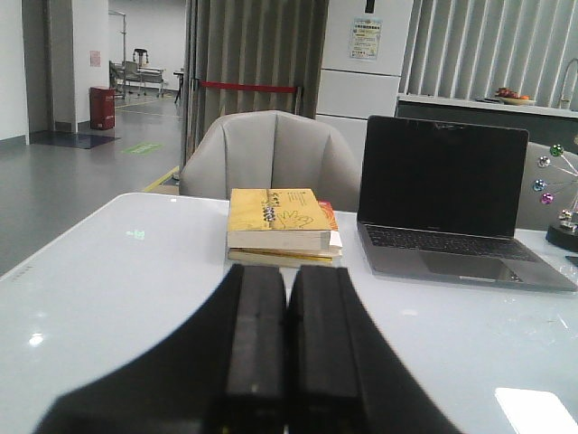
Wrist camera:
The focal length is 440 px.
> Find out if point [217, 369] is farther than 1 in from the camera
Yes
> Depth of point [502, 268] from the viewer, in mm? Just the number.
696
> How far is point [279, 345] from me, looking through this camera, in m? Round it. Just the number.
0.08
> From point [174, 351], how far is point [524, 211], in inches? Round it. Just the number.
44
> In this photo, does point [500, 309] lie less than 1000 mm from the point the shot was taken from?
Yes
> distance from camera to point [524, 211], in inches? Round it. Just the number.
41
